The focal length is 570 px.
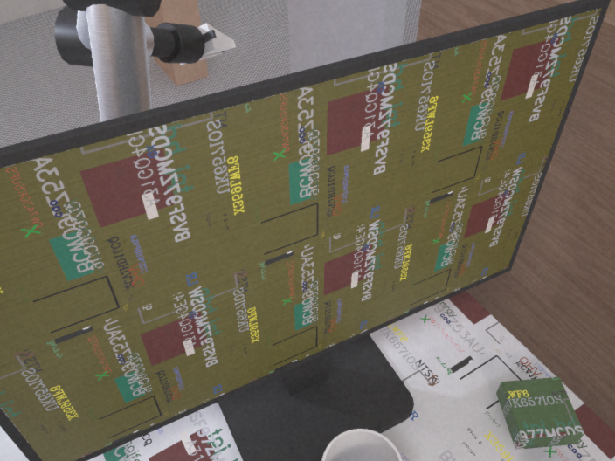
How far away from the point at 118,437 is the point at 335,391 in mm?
265

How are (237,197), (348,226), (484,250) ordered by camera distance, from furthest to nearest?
(484,250)
(348,226)
(237,197)

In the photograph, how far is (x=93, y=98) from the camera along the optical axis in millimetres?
2452

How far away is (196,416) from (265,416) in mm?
87

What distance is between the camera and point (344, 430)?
68.1 centimetres

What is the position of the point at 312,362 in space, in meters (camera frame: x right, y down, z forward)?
(0.006, 0.159, 0.684)

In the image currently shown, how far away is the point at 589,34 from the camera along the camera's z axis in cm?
51.3

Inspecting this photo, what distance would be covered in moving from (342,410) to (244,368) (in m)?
0.16

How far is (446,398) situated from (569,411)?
14.3 centimetres

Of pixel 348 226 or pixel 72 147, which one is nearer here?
pixel 72 147

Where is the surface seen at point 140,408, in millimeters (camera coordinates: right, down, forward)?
(-164, 175, 563)

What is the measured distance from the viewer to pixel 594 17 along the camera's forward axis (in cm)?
50.1

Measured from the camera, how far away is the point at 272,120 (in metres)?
0.41

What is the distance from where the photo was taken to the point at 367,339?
77.2 centimetres

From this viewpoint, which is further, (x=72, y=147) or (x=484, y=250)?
(x=484, y=250)

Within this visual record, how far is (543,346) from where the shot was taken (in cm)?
107.2

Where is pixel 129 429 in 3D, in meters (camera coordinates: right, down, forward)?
(-0.179, 0.201, 0.577)

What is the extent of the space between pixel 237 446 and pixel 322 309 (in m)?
0.21

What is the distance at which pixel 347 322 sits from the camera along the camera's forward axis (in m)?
0.64

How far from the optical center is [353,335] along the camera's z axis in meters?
0.67

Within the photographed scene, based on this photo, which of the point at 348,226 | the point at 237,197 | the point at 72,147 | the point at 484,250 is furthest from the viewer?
the point at 484,250

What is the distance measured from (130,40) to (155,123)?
27.4 cm
